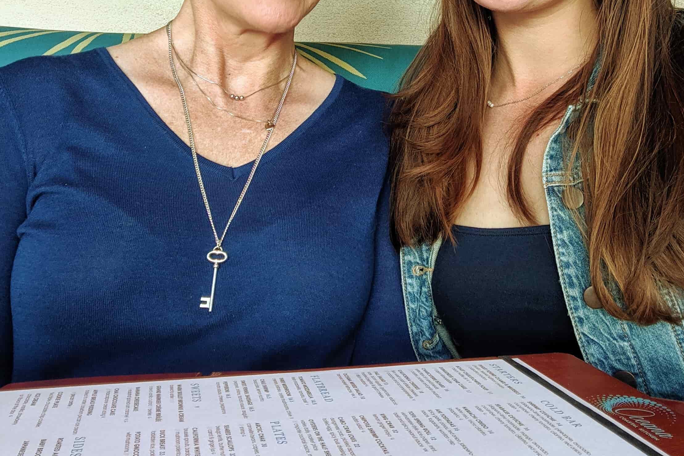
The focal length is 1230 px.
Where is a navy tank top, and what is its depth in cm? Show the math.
Pixel: (503, 292)
Edge pixels: (446, 240), (580, 356)
Span in the image = sqrt((580 - 446)^2 + (356 - 240)^2) = 177 px
Actual span: about 14.6 cm
Distance = focal length * actual span / span in the image = 1230 * 14.6 / 177 = 101.5 cm
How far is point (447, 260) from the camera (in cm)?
104.8
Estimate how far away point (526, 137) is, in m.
1.083
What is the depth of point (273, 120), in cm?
111.4
